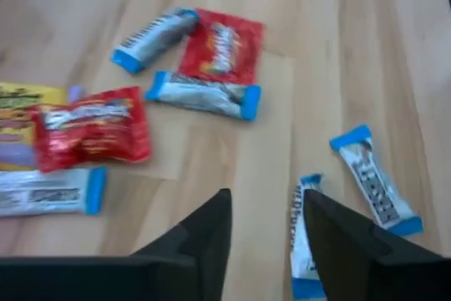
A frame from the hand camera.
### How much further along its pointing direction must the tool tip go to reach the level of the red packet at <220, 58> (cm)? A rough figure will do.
About 16 centimeters.

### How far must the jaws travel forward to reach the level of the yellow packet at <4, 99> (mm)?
About 106 millimeters.

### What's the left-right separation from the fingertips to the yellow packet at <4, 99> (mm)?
Left 191 millimeters.

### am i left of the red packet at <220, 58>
No.

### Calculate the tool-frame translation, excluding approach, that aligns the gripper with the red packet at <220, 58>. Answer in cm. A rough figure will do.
Left 3 centimeters; up 5 centimeters.

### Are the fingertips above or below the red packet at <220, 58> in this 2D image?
Below.

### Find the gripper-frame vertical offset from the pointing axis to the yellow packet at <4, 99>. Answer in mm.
Up 24 millimeters.

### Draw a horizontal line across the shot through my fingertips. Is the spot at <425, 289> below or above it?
Below.

